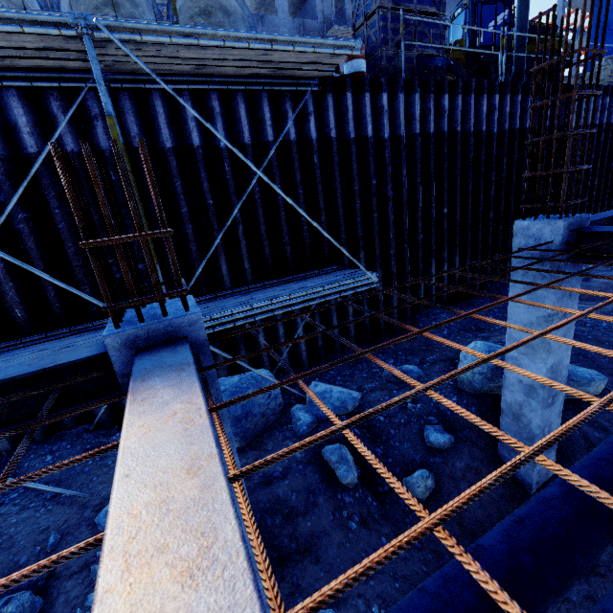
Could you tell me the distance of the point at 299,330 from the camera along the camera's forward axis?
755 cm

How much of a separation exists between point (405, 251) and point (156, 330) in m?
7.68

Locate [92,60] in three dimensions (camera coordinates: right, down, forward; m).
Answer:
(-2.57, -2.95, 3.68)

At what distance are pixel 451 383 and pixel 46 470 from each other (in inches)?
278

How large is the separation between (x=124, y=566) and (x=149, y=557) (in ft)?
0.18

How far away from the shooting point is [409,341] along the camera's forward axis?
332 inches

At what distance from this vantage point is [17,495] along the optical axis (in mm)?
4953

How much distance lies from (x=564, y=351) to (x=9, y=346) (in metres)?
9.02

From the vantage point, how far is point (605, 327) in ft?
27.4

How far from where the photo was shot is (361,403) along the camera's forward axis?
21.4ft

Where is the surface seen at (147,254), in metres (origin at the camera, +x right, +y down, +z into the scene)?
(-1.03, -0.34, 1.99)

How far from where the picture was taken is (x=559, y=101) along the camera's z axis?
360 centimetres

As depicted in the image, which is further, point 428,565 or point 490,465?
point 490,465

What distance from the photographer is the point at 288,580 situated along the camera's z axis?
158 inches

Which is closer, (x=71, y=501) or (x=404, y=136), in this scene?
(x=71, y=501)

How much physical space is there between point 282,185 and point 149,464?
6499mm

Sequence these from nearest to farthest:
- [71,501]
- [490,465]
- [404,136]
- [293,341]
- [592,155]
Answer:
[293,341] < [71,501] < [490,465] < [404,136] < [592,155]

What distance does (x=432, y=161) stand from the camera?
8234 millimetres

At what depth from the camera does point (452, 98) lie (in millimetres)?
8172

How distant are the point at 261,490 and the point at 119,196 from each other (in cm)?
544

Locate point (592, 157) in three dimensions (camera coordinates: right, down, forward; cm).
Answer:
(1058, -551, 1134)

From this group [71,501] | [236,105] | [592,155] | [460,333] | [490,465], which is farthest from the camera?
[592,155]

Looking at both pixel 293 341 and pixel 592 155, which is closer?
pixel 293 341
